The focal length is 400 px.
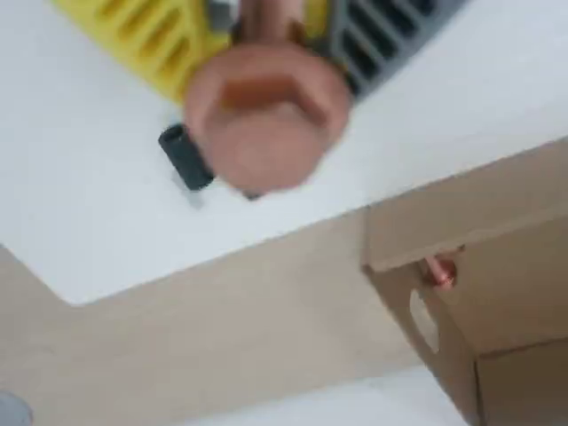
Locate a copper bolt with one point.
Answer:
(266, 115)

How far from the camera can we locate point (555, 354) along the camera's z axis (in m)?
0.304

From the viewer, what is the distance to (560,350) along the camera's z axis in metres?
0.304

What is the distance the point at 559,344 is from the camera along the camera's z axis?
307 mm
